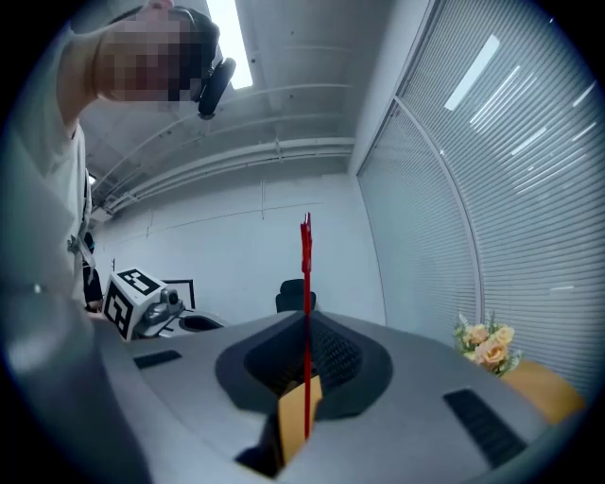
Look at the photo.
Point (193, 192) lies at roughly 2.09 m from the camera.
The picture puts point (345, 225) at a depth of 1.85 m.
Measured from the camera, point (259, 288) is 1.74 m away.
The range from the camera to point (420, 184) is 0.78 m.
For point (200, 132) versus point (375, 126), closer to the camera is point (375, 126).
